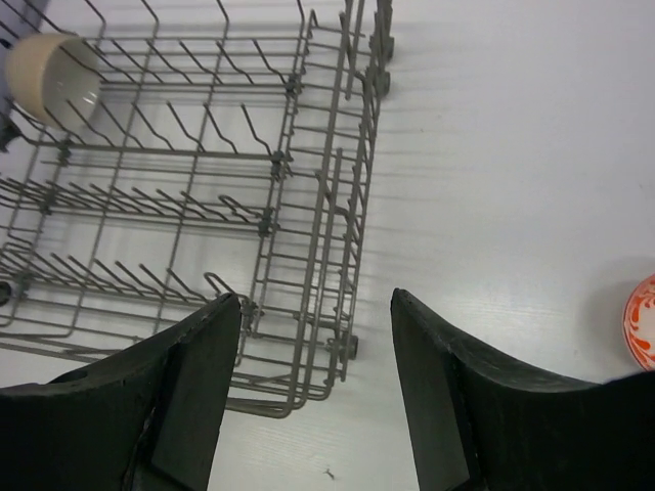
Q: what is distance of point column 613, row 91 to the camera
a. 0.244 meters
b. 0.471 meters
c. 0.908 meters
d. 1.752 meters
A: b
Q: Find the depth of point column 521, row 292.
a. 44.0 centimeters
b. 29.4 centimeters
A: a
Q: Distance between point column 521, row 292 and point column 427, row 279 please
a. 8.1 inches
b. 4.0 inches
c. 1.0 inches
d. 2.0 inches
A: b
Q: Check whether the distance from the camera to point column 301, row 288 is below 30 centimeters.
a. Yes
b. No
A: b
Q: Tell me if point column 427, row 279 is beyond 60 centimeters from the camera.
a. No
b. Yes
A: a
